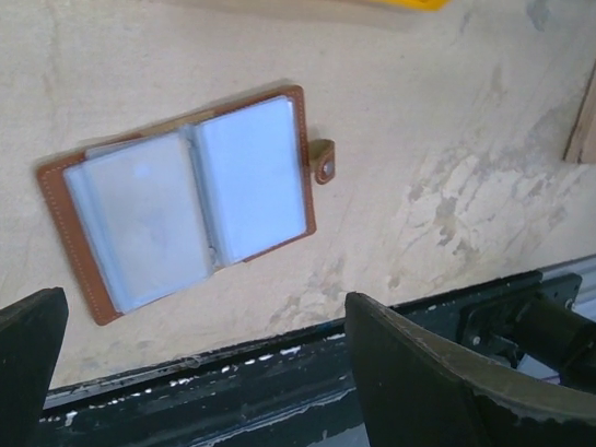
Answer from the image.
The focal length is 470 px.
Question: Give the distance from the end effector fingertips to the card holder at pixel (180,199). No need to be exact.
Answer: 5 in.

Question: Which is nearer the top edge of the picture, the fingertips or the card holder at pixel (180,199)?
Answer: The card holder at pixel (180,199).

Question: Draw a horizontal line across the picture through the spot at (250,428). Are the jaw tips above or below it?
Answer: Above.

